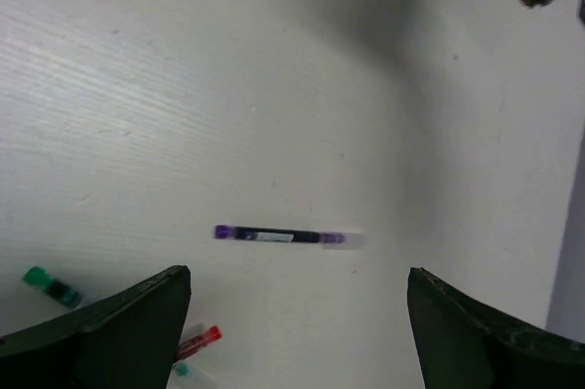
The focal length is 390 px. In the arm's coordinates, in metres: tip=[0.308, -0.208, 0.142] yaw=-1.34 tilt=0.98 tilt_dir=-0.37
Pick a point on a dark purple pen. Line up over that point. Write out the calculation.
Dark purple pen: at (278, 235)
Going straight down, the gripper lands at: (172, 238)
Gap right in the image ≈ 0.075 m
Gap up in the image ≈ -0.003 m
Image right, in the arm's axes = (cos(yaw), sin(yaw)) = (cos(-1.34), sin(-1.34)) = (0.229, -0.973)
Image up, in the arm's axes = (-sin(yaw), cos(yaw)) = (0.973, 0.229)
Move = gap right × image right + gap up × image up = 0.075 × (0.229, -0.973) + (-0.003) × (0.973, 0.229) = (0.014, -0.074) m
Target = tip + move = (0.308, -0.208) + (0.014, -0.074) = (0.322, -0.282) m
Distance to move = √(0.014² + (-0.074)²) = 0.075 m
Lined up to begin with (within 0.02 m)? 0.075 ≥ 0.02, so no
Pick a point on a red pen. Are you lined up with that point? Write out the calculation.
Red pen: at (198, 339)
Going straight down, the gripper lands at: (172, 238)
Gap right in the image ≈ 0.007 m
Gap up in the image ≈ -0.064 m
Image right, in the arm's axes = (cos(yaw), sin(yaw)) = (cos(-1.34), sin(-1.34)) = (0.229, -0.973)
Image up, in the arm's axes = (-sin(yaw), cos(yaw)) = (0.973, 0.229)
Move = gap right × image right + gap up × image up = 0.007 × (0.229, -0.973) + (-0.064) × (0.973, 0.229) = (-0.061, -0.021) m
Target = tip + move = (0.308, -0.208) + (-0.061, -0.021) = (0.247, -0.229) m
Distance to move = √((-0.061)² + (-0.021)²) = 0.065 m
Lined up (within 0.02 m)? 0.065 ≥ 0.02, so no
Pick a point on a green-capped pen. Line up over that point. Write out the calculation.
Green-capped pen: at (50, 286)
Going straight down, the gripper lands at: (172, 238)
Gap right in the image ≈ -0.067 m
Gap up in the image ≈ -0.019 m
Image right, in the arm's axes = (cos(yaw), sin(yaw)) = (cos(-1.34), sin(-1.34)) = (0.229, -0.973)
Image up, in the arm's axes = (-sin(yaw), cos(yaw)) = (0.973, 0.229)
Move = gap right × image right + gap up × image up = -0.067 × (0.229, -0.973) + (-0.019) × (0.973, 0.229) = (-0.034, 0.061) m
Target = tip + move = (0.308, -0.208) + (-0.034, 0.061) = (0.274, -0.147) m
Distance to move = √((-0.034)² + 0.061²) = 0.070 m
Lined up to begin with (within 0.02 m)? 0.070 ≥ 0.02, so no
